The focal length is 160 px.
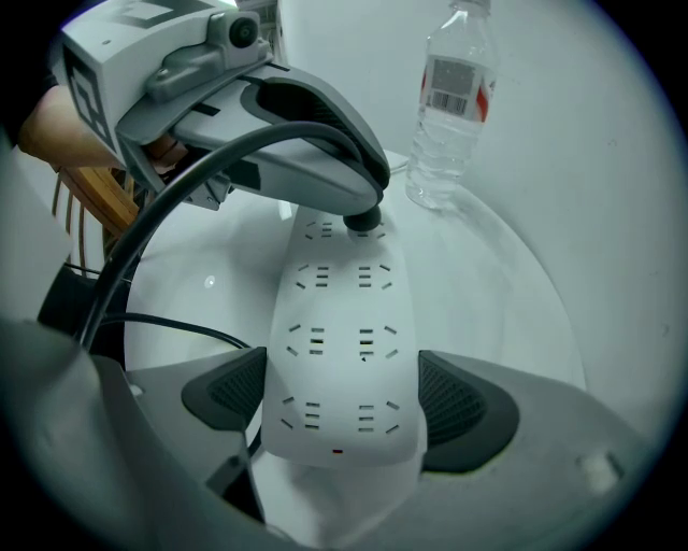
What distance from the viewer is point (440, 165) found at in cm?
13.0

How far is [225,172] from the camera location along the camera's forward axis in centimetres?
7.3

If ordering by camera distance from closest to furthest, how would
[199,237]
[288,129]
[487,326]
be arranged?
[288,129] → [487,326] → [199,237]

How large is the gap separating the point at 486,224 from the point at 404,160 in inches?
6.77

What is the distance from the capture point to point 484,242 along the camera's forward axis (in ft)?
0.505

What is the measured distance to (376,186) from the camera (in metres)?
0.095

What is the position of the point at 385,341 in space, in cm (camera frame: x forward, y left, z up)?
(9.0, -2.5, -4.0)

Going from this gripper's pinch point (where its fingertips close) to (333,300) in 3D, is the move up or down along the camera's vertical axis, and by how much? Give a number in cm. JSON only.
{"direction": "up", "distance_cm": 3.6}

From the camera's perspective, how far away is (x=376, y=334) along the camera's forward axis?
92mm

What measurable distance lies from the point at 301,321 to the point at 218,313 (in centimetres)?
9.9

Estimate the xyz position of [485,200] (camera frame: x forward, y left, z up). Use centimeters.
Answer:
(19.5, -22.4, 11.6)

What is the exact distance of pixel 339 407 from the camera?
0.074 metres

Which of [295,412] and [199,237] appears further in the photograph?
[199,237]

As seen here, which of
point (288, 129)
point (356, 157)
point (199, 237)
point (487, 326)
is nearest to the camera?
point (288, 129)

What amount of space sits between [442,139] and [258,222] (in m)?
0.217

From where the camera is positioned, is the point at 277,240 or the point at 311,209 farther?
the point at 277,240

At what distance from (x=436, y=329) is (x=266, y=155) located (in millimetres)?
160

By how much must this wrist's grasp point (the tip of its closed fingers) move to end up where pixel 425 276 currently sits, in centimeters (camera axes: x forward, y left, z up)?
(3.2, -8.1, 5.1)

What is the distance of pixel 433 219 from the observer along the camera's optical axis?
0.563 ft

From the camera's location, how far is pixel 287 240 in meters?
0.166

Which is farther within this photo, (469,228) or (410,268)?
(469,228)

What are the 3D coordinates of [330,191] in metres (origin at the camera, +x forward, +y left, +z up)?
(0.083, 0.007, 0.045)

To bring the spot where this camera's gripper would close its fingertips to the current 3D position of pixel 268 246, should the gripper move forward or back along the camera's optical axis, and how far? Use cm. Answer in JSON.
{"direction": "forward", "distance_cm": 5.7}

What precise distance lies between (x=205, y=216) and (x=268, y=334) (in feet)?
0.726

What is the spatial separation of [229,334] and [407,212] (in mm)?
224

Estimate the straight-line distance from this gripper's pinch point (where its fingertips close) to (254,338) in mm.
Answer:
69

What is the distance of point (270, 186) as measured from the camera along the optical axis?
80 millimetres
